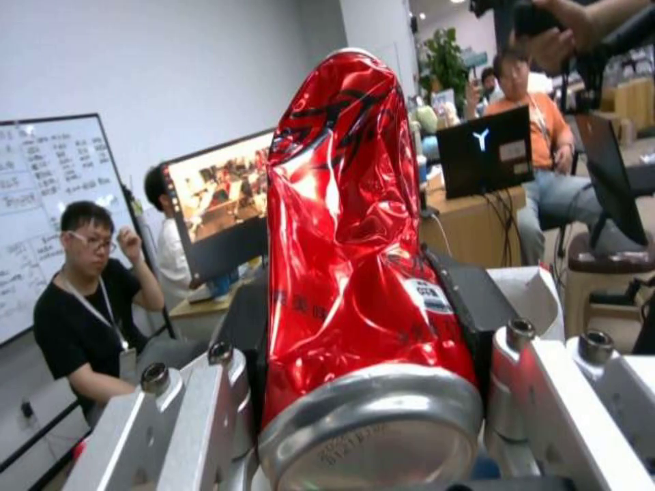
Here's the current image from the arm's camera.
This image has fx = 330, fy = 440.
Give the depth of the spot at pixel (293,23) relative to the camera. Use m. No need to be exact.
5.2 m.

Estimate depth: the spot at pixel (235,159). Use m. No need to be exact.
1.3 m.

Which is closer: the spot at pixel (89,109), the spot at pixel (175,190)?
The spot at pixel (175,190).

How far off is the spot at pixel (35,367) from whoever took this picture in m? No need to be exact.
2.1 m.

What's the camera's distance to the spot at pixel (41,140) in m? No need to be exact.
2.1 m.

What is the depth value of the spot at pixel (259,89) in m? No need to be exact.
4.3 m.

